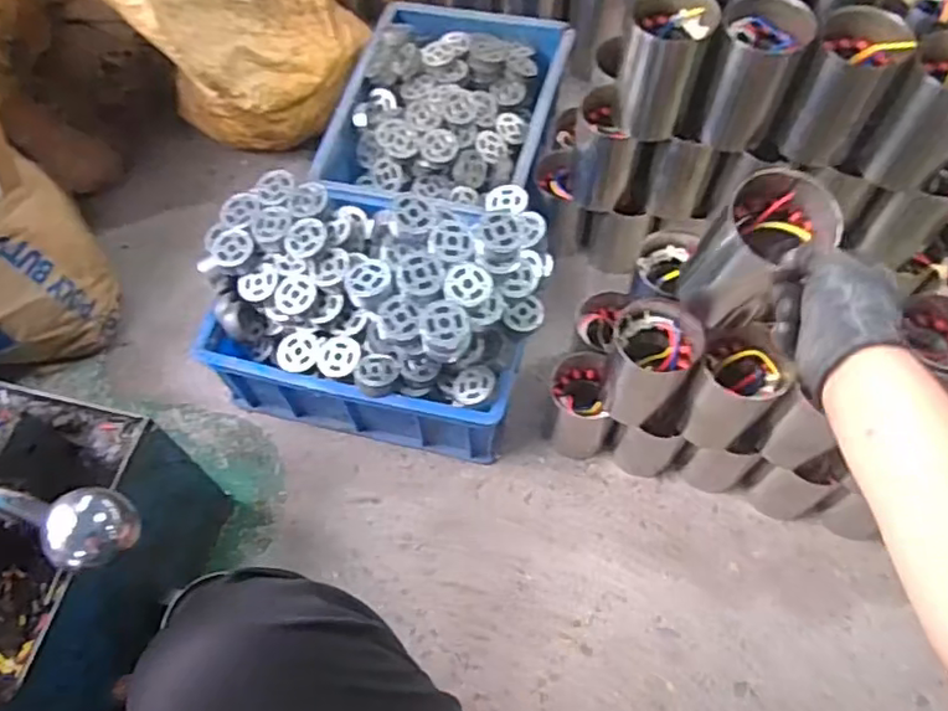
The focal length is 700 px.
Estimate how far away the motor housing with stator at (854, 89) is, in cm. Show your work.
Opposite edges: (888, 11), (785, 161)
True size ~ 20.5 cm
Apparent size = sqrt((888 - 785)**2 + (161 - 11)**2) = 182 px
Depth = focal length * true size / apparent size = 700 * 20.5 / 182 = 78.8 cm
